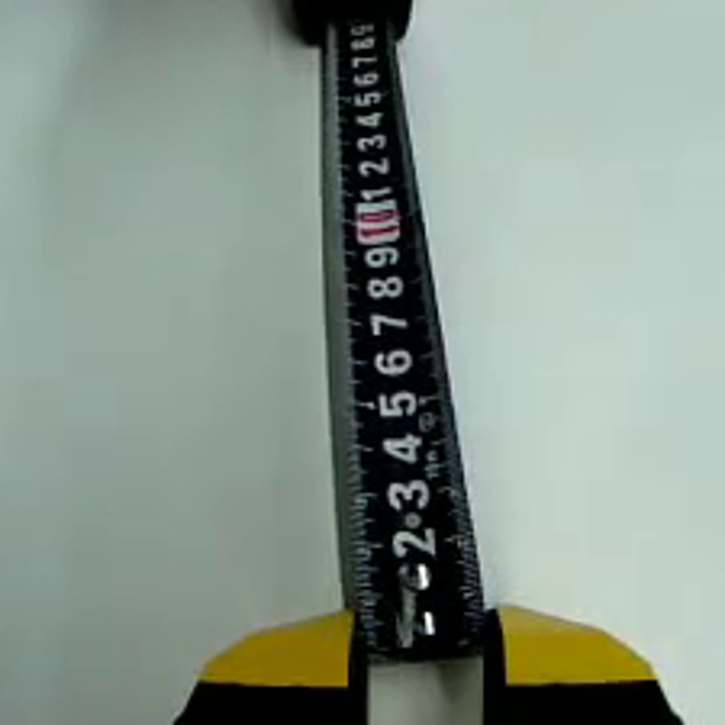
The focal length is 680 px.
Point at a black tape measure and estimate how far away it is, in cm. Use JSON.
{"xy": [407, 533], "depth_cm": 12.3}
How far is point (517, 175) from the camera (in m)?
0.198
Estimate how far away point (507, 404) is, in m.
0.157
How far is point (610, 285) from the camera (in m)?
0.177
